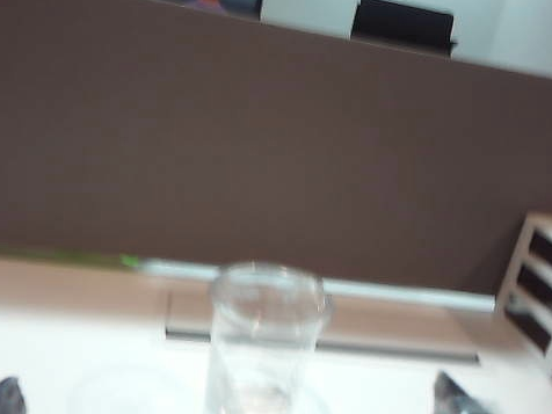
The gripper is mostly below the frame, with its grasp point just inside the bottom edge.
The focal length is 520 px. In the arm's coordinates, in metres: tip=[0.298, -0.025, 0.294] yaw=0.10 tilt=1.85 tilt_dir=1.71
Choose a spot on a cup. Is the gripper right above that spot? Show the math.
Cup: pixel (261, 363)
Spot straight below the gripper: below the picture
Offset right in the picture ≈ 0.022 m
Offset up in the picture ≈ 0.254 m
Picture right, in the arm's axes = (cos(yaw), sin(yaw)) = (cos(0.10), sin(0.10)) = (0.995, 0.100)
Picture up, in the arm's axes = (-sin(yaw), cos(yaw)) = (-0.100, 0.995)
Move = offset right × picture right + offset up × picture up = 0.022 × (0.995, 0.100) + 0.254 × (-0.100, 0.995) = (-0.004, 0.255) m
Goal = tip + move = (0.298, -0.025) + (-0.004, 0.255) = (0.294, 0.230) m
Distance to move = √((-0.004)² + 0.255²) = 0.255 m
Lined up (within 0.02 m)? 0.255 ≥ 0.02, so no
